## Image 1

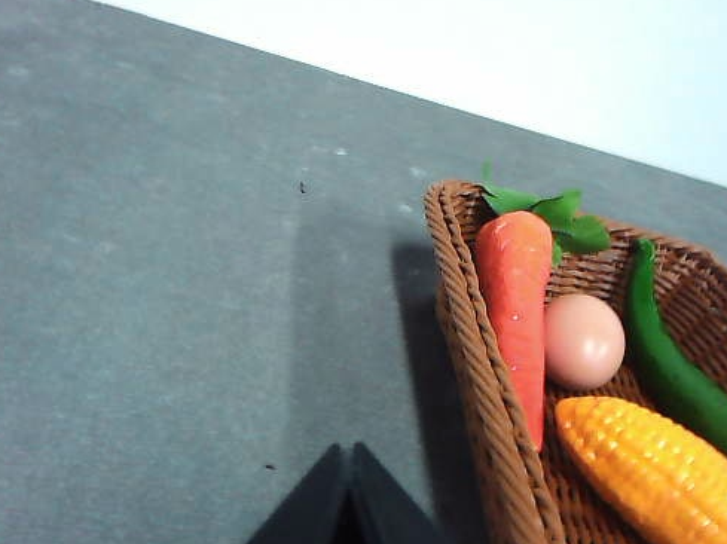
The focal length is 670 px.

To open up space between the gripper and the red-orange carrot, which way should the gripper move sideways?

Left.

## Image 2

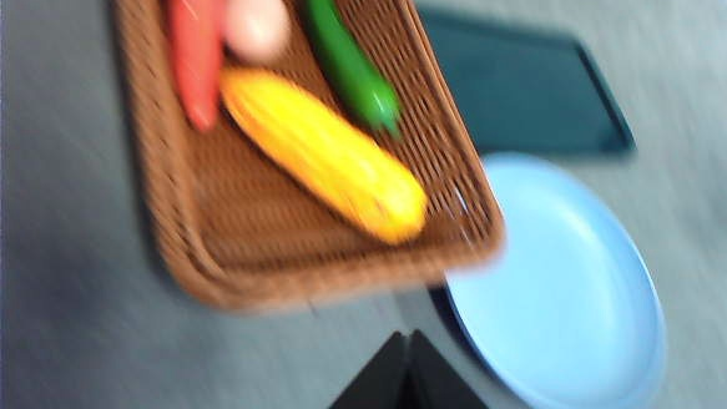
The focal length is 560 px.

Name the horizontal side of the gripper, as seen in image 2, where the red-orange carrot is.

Left.

